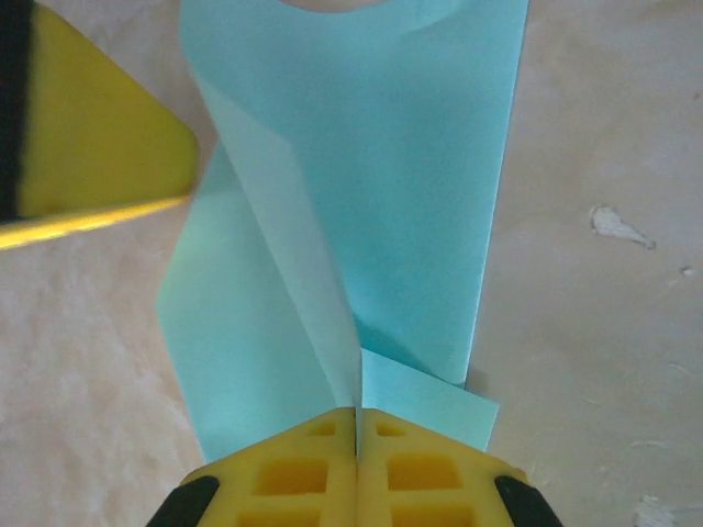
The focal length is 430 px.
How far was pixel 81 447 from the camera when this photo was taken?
183 mm

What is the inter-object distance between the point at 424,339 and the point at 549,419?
31 mm

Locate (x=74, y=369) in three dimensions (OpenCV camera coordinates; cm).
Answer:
(-12.6, 4.6, 19.4)

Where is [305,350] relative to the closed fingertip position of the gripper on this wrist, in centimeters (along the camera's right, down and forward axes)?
(-1.3, -1.3, 2.5)

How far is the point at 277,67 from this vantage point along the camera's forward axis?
133 millimetres

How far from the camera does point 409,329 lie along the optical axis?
0.343 ft

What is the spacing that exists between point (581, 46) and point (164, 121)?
0.305ft

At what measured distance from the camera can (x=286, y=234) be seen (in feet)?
0.413

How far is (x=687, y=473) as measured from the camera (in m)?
0.075

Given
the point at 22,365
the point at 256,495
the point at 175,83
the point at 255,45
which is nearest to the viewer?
the point at 256,495

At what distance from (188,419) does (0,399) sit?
161 mm

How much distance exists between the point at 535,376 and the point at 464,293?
0.076ft

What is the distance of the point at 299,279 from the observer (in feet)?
0.402

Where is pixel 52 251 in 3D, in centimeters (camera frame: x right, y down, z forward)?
(-15.4, -0.8, 22.0)

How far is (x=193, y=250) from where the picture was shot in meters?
0.150

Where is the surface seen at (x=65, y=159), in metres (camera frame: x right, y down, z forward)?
(-0.050, -0.019, 0.075)

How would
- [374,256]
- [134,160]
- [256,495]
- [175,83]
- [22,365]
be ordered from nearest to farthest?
[256,495], [134,160], [374,256], [175,83], [22,365]

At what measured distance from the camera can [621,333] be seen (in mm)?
83

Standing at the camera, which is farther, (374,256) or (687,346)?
(374,256)

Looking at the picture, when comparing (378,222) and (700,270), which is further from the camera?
(378,222)

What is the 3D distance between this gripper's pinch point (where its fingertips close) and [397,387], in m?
0.017

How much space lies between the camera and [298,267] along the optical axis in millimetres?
123

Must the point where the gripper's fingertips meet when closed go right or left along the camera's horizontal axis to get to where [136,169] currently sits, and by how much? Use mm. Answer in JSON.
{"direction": "left", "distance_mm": 46}

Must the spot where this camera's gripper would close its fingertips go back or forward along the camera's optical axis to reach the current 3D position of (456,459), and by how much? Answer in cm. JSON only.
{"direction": "back", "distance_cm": 2.5}

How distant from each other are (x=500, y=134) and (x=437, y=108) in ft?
0.056

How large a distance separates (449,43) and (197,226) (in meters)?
0.099
